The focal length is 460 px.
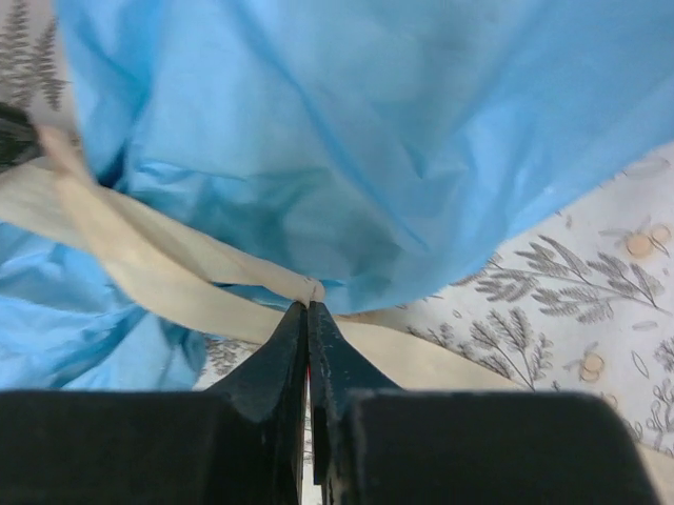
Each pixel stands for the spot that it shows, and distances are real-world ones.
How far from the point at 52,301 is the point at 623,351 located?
0.252m

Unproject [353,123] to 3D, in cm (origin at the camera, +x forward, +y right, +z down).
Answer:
(14.4, 0.5, -4.0)

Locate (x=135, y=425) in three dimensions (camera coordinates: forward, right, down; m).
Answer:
(0.031, -0.014, 0.012)

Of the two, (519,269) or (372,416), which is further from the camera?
(519,269)

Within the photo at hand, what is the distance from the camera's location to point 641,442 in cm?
22.3

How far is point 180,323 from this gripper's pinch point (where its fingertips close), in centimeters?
4.9

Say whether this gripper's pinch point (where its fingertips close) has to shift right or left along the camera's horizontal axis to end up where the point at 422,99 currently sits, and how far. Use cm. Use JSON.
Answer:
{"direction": "right", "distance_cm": 3.5}

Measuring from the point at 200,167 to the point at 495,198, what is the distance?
0.343 ft

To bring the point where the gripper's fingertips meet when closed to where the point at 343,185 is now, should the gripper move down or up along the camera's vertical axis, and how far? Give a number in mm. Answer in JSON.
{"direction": "up", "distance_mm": 40}

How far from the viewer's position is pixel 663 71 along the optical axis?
172mm

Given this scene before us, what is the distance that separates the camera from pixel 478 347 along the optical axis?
0.223 m

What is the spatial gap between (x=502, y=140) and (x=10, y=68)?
23.8 cm

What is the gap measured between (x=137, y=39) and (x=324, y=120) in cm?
7.6

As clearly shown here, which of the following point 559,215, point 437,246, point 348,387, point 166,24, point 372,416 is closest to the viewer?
point 372,416

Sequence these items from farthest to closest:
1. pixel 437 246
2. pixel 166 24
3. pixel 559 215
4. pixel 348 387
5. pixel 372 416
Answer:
pixel 559 215 > pixel 437 246 > pixel 166 24 > pixel 348 387 > pixel 372 416

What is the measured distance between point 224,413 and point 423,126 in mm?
129

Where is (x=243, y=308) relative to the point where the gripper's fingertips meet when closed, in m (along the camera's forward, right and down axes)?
(0.016, -0.025, 0.001)

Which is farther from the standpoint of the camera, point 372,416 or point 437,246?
point 437,246

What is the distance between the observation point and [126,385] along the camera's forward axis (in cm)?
16.6

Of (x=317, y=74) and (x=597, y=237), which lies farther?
(x=597, y=237)

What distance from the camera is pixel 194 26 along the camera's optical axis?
0.125 metres

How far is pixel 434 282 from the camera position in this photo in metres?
0.166

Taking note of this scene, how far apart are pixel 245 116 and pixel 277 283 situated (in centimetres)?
5.5

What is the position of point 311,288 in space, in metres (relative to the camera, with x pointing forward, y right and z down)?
(0.156, -0.009, 0.012)

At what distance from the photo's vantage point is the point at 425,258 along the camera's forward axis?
6.08 inches

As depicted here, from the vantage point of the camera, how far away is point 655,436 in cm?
22.3

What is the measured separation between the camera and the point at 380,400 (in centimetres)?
3.4
